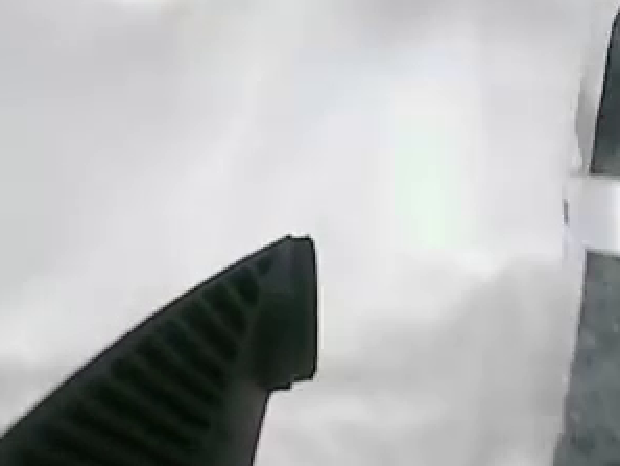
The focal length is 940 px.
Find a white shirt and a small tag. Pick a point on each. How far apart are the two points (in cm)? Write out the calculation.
White shirt: at (218, 32), depth ≈ 18.4 cm
Small tag: at (602, 216), depth ≈ 18.7 cm
Offset across the image ≈ 8.4 cm
Depth offset = 18.7 - 18.4 = 0.3 cm
Distance = √(offset across the image² + depth offset²) = √(8.4² + 0.3²) = 8.4 cm
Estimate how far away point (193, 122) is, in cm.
18.9
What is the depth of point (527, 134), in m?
0.18
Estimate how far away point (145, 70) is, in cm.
18.7
